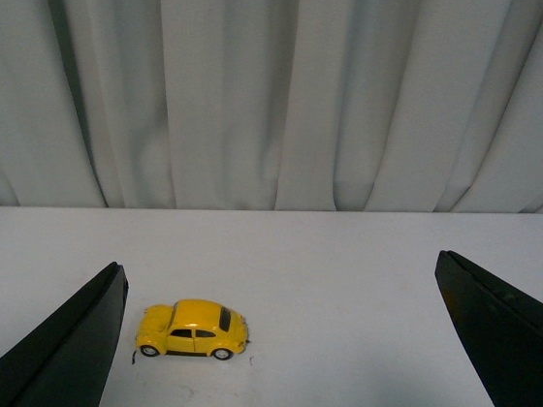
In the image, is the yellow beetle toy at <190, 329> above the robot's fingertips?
No.
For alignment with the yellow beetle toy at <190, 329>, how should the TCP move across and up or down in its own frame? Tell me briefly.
Move 1.9 in left and 8.9 in down.
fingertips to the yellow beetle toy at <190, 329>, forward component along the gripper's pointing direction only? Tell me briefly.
About 6.3 in, forward only.
